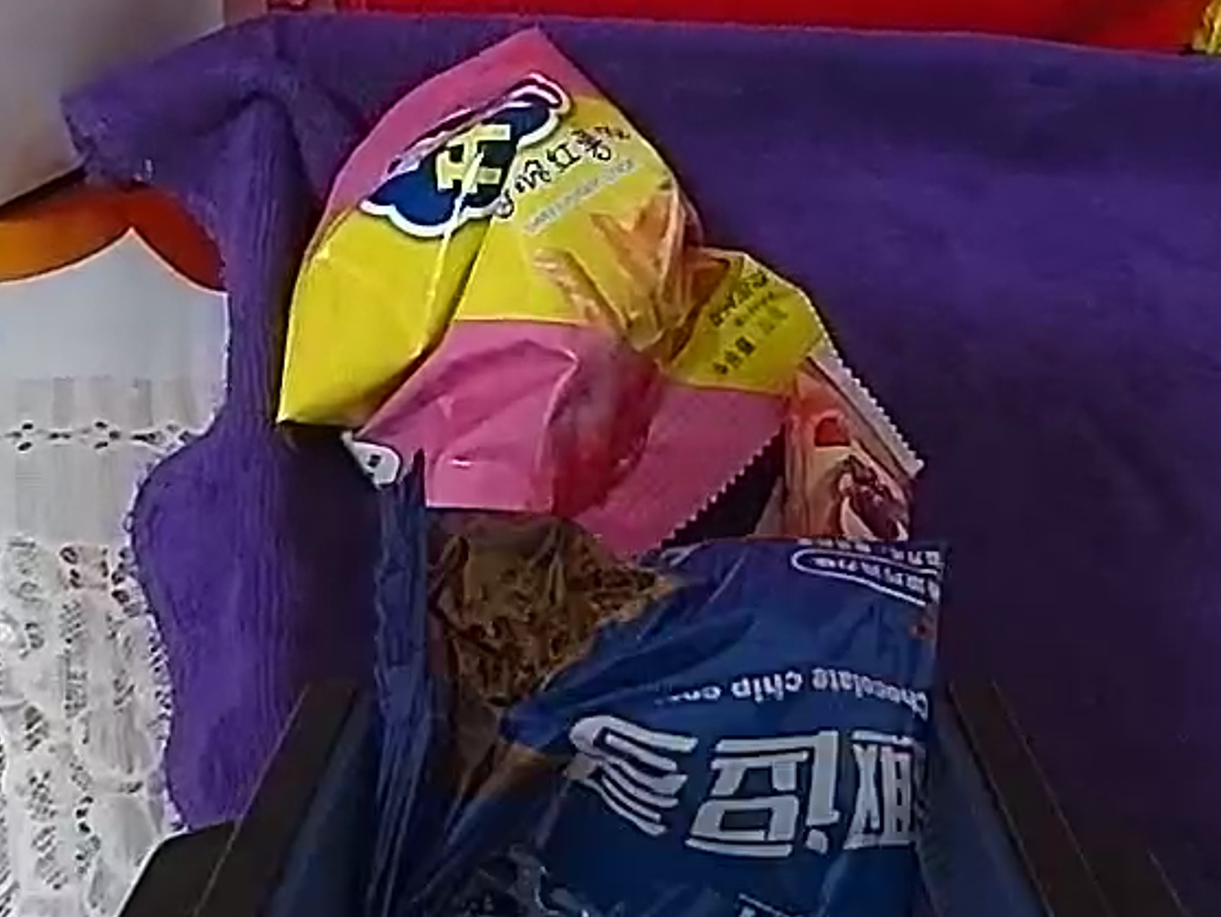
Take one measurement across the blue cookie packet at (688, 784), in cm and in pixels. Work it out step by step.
Real span ≈ 4.6 cm
Endpoints: (380, 751), (917, 809)
Apparent span = √((917 - 380)² + (809 - 751)²) = 540 px
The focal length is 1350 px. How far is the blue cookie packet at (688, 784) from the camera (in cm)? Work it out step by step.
Depth = focal length × real span / apparent span = 1350 × 4.6 / 540 = 11.5 cm
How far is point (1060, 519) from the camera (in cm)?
26.6
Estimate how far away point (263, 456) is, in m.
0.202
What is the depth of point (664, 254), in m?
0.211
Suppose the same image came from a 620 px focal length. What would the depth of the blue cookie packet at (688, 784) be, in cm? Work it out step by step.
Depth = focal length × real span / apparent span = 620 × 4.6 / 540 = 5.3 cm
